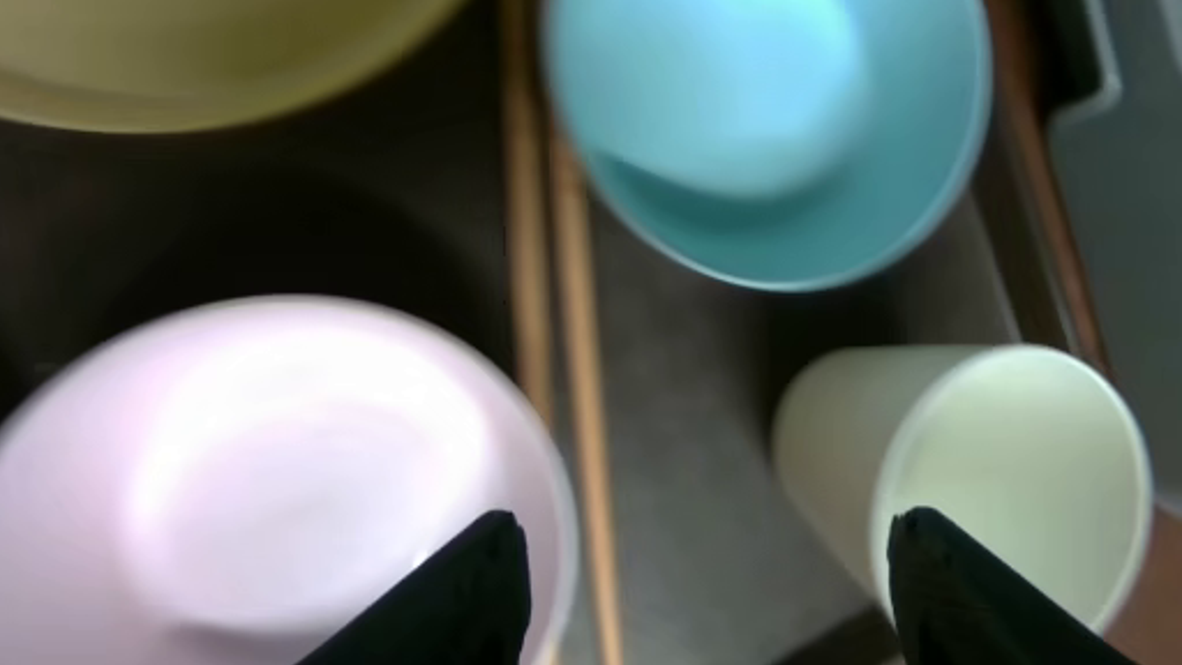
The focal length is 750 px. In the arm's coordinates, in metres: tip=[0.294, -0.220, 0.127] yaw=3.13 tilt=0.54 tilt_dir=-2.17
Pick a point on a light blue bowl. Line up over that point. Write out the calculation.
Light blue bowl: at (767, 42)
Where the gripper would land: (556, 391)
Offset right in the picture ≈ 0.065 m
Offset up in the picture ≈ 0.109 m
Picture right, in the arm's axes = (cos(yaw), sin(yaw)) = (cos(3.13), sin(3.13)) = (-1.000, 0.012)
Picture up, in the arm's axes = (-sin(yaw), cos(yaw)) = (-0.012, -1.000)
Move = offset right × picture right + offset up × picture up = 0.065 × (-1.000, 0.012) + 0.109 × (-0.012, -1.000) = (-0.066, -0.108) m
Goal = tip + move = (0.294, -0.220) + (-0.066, -0.108) = (0.228, -0.328) m
Length of the move = √((-0.066)² + (-0.108)²) = 0.127 m
Lined up before moving (within 0.02 m)? 0.127 ≥ 0.02, so no
